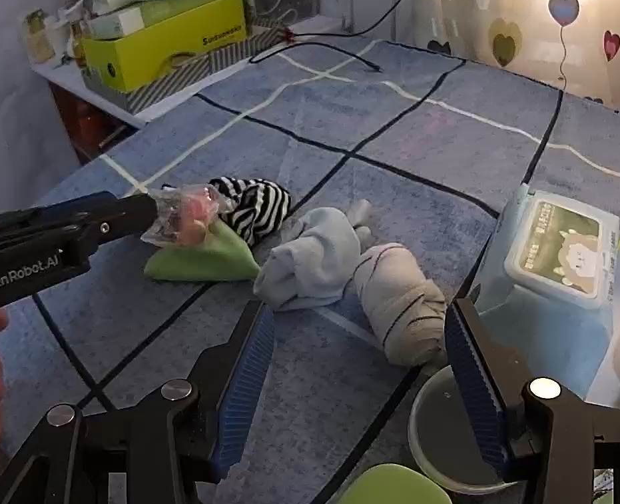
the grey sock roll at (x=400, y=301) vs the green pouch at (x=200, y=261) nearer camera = The grey sock roll.
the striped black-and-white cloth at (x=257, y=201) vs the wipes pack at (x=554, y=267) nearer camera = The wipes pack.
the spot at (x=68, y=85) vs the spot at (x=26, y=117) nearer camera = The spot at (x=68, y=85).
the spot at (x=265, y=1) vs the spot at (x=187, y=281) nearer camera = The spot at (x=187, y=281).
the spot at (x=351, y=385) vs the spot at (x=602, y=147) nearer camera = The spot at (x=351, y=385).
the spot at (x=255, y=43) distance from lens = 25 in.
